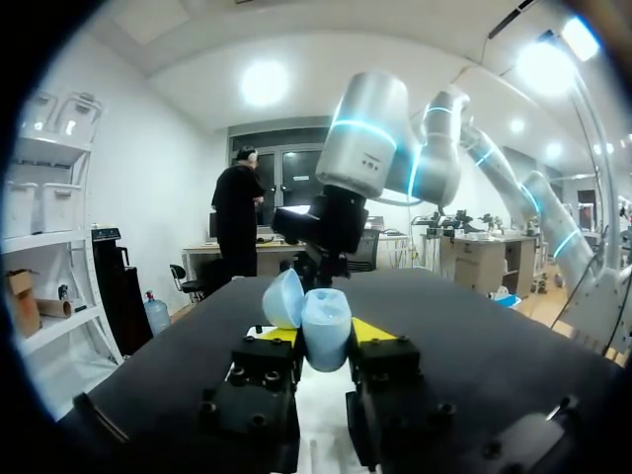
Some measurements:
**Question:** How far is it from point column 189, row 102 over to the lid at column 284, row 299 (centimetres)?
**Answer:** Point column 189, row 102 and the lid at column 284, row 299 sit about 282.2 centimetres from each other.

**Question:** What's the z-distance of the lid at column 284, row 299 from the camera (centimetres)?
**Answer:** The lid at column 284, row 299 sits 9.9 centimetres from the camera.

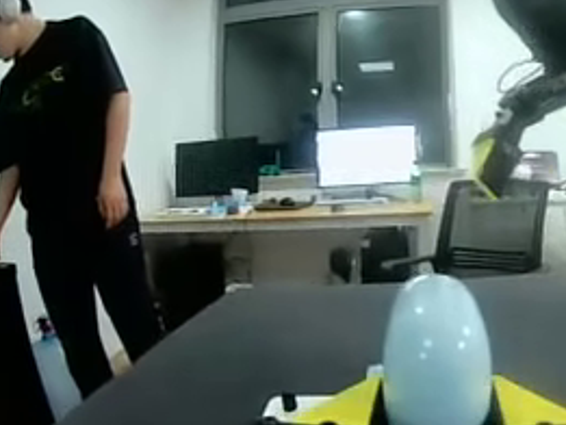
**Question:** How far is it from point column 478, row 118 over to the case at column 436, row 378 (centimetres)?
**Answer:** Point column 478, row 118 and the case at column 436, row 378 sit about 276.4 centimetres from each other.

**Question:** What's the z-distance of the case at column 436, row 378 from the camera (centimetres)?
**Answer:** The case at column 436, row 378 sits 8.5 centimetres from the camera.

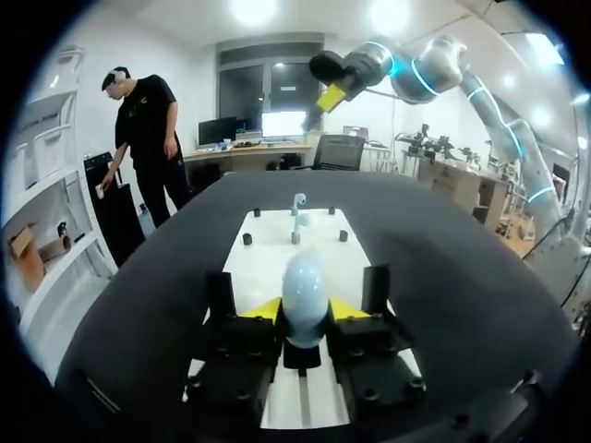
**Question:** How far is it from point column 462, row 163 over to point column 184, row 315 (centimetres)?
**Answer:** Point column 462, row 163 and point column 184, row 315 sit about 200.7 centimetres from each other.

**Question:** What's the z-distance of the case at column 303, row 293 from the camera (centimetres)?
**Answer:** The case at column 303, row 293 sits 8.7 centimetres from the camera.

